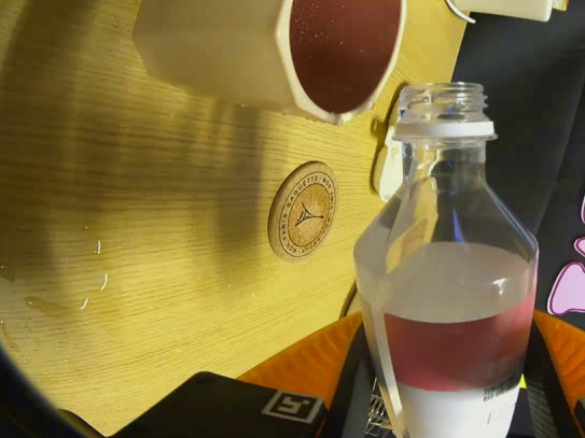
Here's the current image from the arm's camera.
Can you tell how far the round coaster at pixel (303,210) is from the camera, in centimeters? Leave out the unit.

28.3

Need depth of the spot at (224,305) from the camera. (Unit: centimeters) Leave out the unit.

24.4

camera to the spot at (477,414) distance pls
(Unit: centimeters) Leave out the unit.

10.1

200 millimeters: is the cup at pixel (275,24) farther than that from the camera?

Nope.

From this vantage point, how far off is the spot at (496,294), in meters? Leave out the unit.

0.083

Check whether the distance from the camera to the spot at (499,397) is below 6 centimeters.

Nope.

